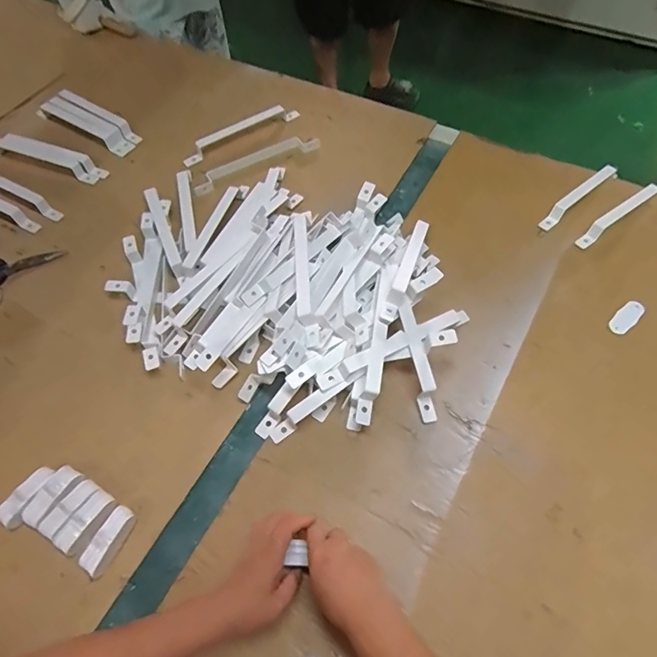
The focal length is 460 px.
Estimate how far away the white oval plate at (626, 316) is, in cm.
71.4
